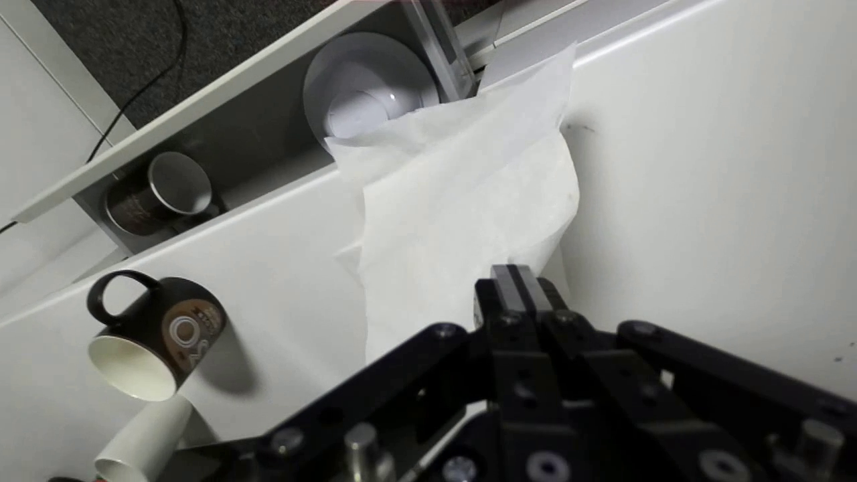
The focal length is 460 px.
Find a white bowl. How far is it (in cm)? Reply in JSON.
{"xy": [369, 81], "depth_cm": 48.6}
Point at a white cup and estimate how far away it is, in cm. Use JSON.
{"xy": [148, 435], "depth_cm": 54.6}
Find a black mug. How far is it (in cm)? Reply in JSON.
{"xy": [181, 314], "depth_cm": 44.3}
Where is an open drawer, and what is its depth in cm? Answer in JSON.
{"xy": [200, 100], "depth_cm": 42.9}
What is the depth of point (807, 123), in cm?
28.6
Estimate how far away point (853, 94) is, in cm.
27.3
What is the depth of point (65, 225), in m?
1.20
